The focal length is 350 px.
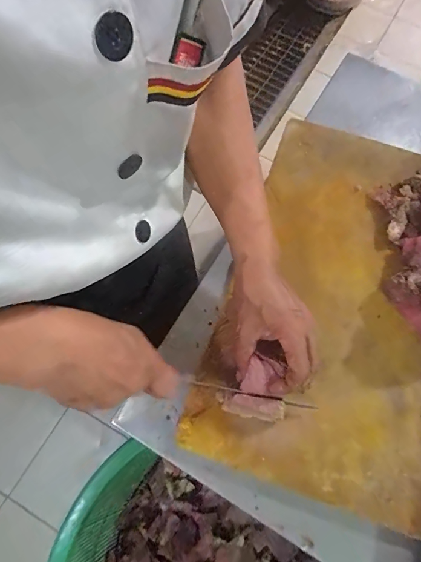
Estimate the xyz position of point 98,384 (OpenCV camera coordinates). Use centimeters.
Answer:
(-8.9, 8.3, 29.5)

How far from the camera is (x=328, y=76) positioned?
162.1 centimetres

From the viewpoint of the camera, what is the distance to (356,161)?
490 mm

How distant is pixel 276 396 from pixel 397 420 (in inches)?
5.93

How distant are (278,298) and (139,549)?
53.8 cm

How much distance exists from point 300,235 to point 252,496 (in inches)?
12.40

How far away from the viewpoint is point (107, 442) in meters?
1.217

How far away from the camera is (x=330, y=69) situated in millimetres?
1623

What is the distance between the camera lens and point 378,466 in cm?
37.1

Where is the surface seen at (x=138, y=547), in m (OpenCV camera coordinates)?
(-0.116, 0.440, 0.618)

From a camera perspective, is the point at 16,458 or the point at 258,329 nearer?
the point at 258,329

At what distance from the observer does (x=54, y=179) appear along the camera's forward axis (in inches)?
8.13

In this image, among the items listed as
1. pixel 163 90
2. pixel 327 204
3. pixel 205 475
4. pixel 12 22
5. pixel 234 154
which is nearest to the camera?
pixel 12 22

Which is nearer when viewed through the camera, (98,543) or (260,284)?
(260,284)

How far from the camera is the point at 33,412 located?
1.227 meters

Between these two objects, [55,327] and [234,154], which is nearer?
[55,327]

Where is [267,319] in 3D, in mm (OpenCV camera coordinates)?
(56, 36, 337)

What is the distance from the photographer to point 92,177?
0.224 meters

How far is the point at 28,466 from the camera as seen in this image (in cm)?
118.0

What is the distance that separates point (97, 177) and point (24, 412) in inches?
48.25

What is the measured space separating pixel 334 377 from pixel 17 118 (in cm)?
38.3

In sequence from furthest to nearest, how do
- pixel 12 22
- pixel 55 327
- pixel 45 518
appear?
pixel 45 518, pixel 55 327, pixel 12 22

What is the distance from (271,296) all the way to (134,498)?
20.66 inches
